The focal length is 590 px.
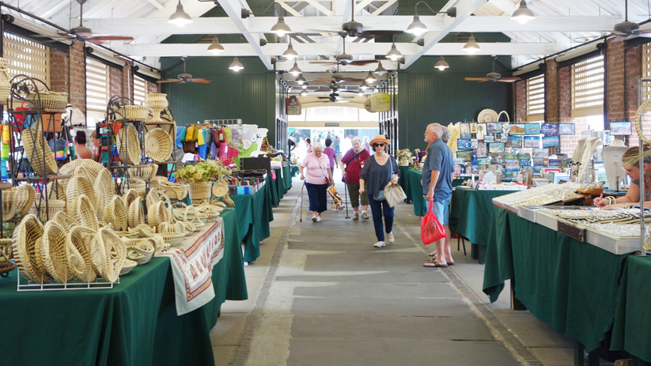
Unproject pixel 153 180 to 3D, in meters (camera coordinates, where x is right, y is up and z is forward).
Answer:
(-1.36, 0.02, 4.66)

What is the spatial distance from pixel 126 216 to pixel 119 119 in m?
1.40

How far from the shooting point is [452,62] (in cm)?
1744

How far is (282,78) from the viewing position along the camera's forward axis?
64.8ft

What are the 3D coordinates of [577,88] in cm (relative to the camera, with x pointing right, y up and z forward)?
(590, 222, 1380)

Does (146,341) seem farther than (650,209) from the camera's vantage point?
No

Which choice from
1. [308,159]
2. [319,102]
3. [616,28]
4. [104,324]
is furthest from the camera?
[319,102]

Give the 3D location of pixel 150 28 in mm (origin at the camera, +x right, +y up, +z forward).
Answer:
(-3298, 2925, 11141)

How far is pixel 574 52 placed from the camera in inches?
526

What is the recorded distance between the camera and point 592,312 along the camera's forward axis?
296cm

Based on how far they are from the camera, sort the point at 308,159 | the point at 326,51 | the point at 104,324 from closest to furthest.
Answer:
the point at 104,324 < the point at 308,159 < the point at 326,51

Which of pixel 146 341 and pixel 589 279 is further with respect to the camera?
pixel 589 279

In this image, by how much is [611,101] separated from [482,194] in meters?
6.55

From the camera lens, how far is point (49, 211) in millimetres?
3164

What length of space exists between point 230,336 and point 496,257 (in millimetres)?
2187

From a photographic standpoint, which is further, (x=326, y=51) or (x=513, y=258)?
(x=326, y=51)

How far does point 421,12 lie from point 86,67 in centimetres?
982

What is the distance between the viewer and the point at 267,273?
6039 millimetres

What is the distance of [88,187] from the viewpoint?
3227 mm

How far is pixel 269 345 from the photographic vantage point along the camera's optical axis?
12.5ft

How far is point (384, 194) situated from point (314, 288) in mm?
1998

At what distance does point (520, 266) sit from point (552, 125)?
7.16 metres

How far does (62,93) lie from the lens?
3223mm
